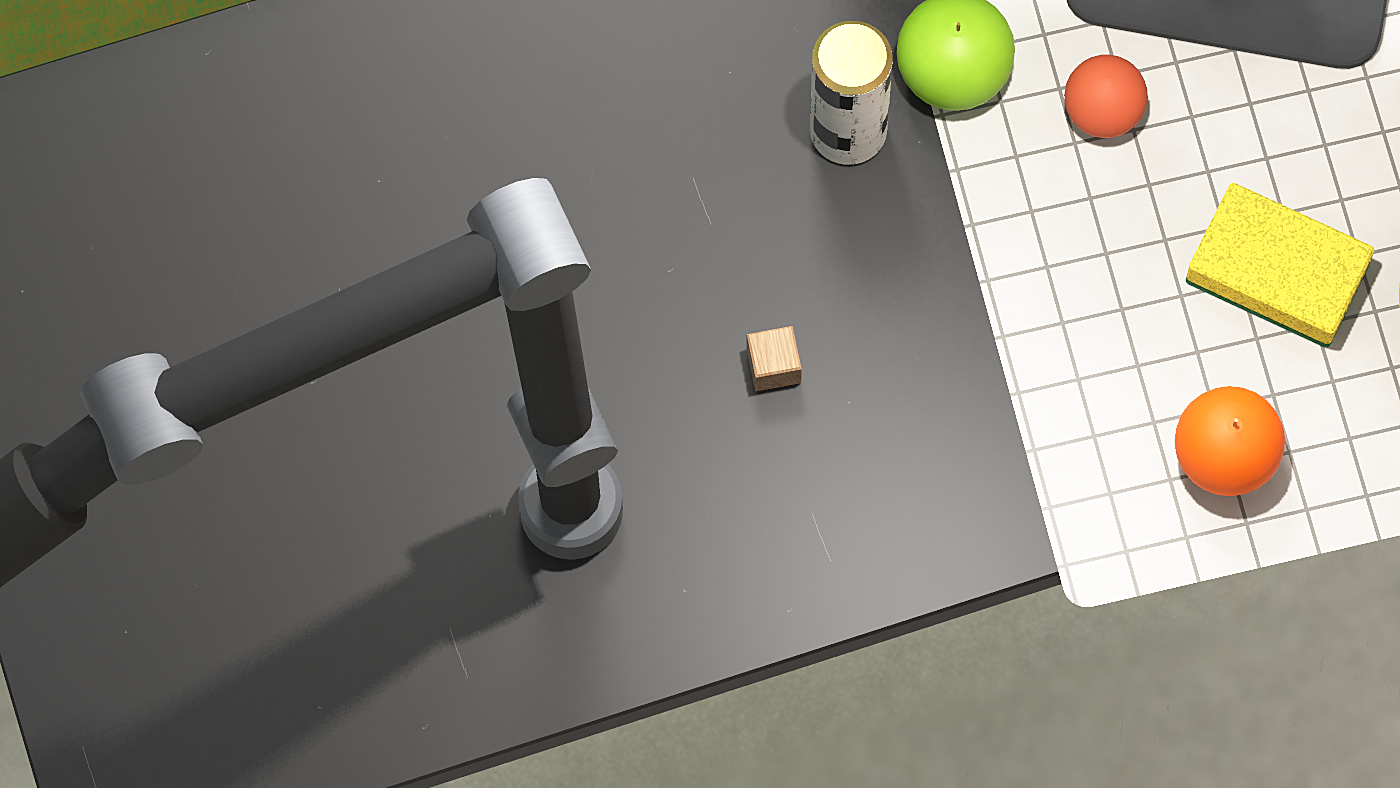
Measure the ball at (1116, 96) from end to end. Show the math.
True size: about 5.6 cm
Endpoints: (1064, 96), (1147, 96)
Size in the image = 1147 - 1064 = 83 px
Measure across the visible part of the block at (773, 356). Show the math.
True size: about 3.8 cm
Endpoints: (768, 330), (779, 386)
Size in the image = sqrt((779 - 768)^2 + (386 - 330)^2) = 57 px
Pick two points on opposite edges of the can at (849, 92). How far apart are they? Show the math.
True size: about 5.2 cm
Endpoints: (811, 91), (889, 94)
Size in the image = sqrt((889 - 811)^2 + (94 - 91)^2) = 78 px
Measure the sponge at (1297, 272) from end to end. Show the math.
True size: about 10.8 cm
Endpoints: (1206, 230), (1352, 298)
Size in the image = sqrt((1352 - 1206)^2 + (298 - 230)^2) = 161 px
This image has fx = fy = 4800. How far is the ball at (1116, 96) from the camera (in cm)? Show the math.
Depth = focal length * true size / size in the image = 4800 * 5.6 / 83 = 323.9 cm
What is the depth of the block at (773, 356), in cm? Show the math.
Depth = focal length * true size / size in the image = 4800 * 3.8 / 57 = 320.0 cm
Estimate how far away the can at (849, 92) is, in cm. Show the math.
Depth = focal length * true size / size in the image = 4800 * 5.2 / 78 = 320.0 cm
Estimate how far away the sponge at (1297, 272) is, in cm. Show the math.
Depth = focal length * true size / size in the image = 4800 * 10.8 / 161 = 322.0 cm
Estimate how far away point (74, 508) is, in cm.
275.8
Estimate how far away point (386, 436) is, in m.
3.23
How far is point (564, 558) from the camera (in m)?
3.19
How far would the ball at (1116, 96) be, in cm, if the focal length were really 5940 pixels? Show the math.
Depth = focal length * true size / size in the image = 5940 * 5.6 / 83 = 400.8 cm
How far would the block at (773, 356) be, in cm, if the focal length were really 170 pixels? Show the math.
Depth = focal length * true size / size in the image = 170 * 3.8 / 57 = 11.3 cm
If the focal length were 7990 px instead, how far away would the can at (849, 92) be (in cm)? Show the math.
Depth = focal length * true size / size in the image = 7990 * 5.2 / 78 = 532.7 cm
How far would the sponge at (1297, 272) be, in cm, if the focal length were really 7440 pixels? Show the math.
Depth = focal length * true size / size in the image = 7440 * 10.8 / 161 = 499.1 cm
